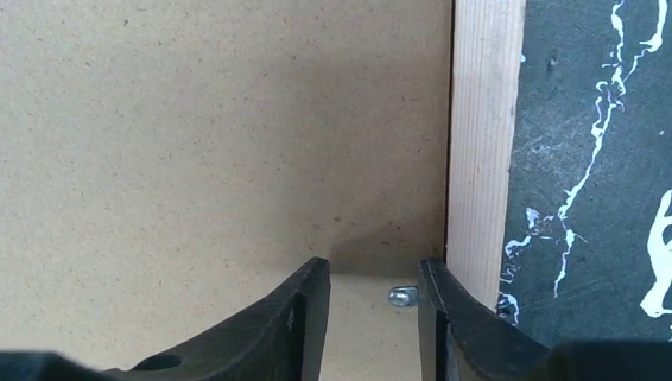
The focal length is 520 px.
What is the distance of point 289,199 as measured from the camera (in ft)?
0.486

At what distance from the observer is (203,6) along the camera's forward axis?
12.9 centimetres

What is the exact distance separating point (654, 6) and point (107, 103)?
142mm

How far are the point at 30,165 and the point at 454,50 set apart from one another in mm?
125

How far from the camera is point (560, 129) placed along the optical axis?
134 mm

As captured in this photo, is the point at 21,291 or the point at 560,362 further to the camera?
the point at 21,291

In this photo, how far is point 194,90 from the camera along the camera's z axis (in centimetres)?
13.9

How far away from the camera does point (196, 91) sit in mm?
139

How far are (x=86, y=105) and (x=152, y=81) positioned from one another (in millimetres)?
21

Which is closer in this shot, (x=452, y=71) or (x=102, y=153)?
(x=452, y=71)

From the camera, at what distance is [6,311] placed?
0.190m

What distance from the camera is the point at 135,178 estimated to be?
0.155 m

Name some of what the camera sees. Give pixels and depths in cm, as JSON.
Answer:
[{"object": "backing board", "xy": [166, 97], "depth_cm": 14.1}]

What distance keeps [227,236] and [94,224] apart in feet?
0.137

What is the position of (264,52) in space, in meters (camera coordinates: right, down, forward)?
(-0.017, -0.034, 0.131)

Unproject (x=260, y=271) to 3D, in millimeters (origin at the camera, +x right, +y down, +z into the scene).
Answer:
(-23, 25, 161)

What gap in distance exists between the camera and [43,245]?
17.2 cm

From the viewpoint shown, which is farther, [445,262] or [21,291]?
[21,291]
